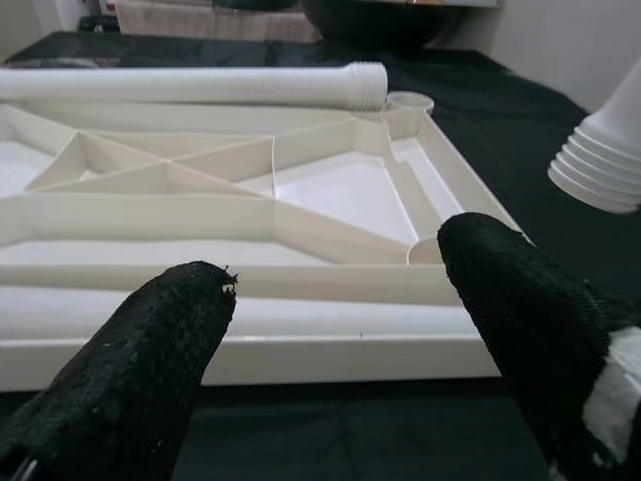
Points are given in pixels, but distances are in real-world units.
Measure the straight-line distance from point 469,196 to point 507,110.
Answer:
0.298 m
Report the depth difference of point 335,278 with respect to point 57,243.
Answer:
-0.041 m
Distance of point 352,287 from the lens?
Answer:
0.212 m
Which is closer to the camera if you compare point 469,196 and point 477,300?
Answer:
point 477,300
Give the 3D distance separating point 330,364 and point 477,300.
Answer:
0.110 m
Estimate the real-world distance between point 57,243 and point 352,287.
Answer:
0.182 m
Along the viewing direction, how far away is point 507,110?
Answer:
0.537 m
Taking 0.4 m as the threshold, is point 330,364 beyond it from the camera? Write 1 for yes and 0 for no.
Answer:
0
